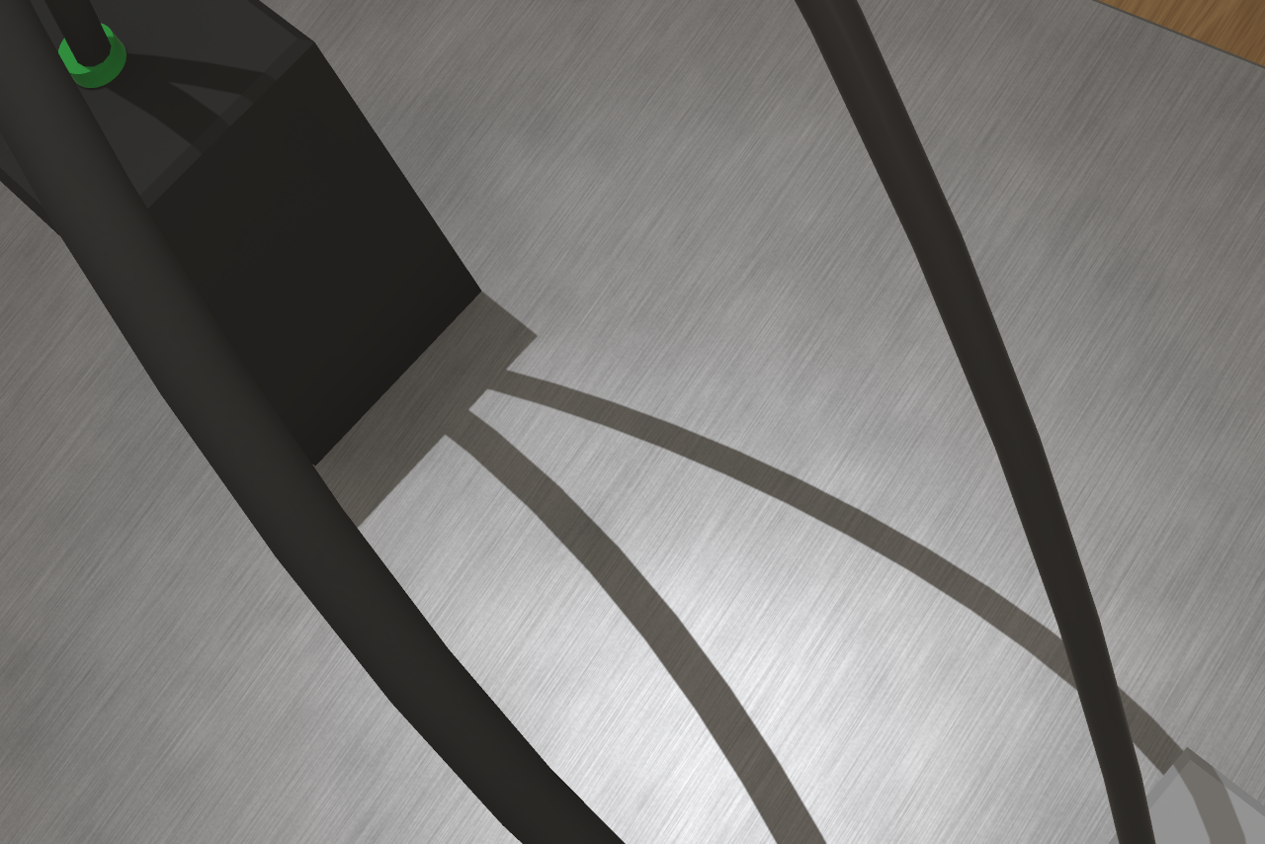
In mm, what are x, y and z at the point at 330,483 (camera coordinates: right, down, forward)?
(-77, 16, 418)

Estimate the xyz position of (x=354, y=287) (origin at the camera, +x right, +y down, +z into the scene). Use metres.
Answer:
(-0.065, -0.032, 0.385)

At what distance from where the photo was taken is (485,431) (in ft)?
1.356

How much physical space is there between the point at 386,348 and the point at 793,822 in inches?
6.00

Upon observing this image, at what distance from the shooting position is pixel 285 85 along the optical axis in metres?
0.328

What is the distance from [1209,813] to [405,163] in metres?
0.265

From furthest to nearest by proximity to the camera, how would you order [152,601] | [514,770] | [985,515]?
[152,601] → [985,515] → [514,770]

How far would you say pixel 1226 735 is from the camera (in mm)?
347

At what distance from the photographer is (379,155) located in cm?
36.3

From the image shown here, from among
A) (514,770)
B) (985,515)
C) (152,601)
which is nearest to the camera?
(514,770)

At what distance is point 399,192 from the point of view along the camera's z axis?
37.7 centimetres

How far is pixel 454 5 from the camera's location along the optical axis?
0.468 meters

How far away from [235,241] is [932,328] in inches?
6.52

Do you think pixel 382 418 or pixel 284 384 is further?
pixel 382 418

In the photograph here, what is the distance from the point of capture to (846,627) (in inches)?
14.72

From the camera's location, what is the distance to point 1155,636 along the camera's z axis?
0.358 m

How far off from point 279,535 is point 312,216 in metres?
0.220

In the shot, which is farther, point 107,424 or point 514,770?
point 107,424

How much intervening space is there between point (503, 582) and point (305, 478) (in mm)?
250

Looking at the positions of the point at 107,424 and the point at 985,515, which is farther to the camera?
the point at 107,424

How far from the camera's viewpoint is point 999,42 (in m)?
0.424

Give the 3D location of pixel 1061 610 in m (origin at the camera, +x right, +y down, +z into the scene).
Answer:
(0.055, 0.024, 0.208)

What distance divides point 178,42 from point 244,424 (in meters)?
0.210
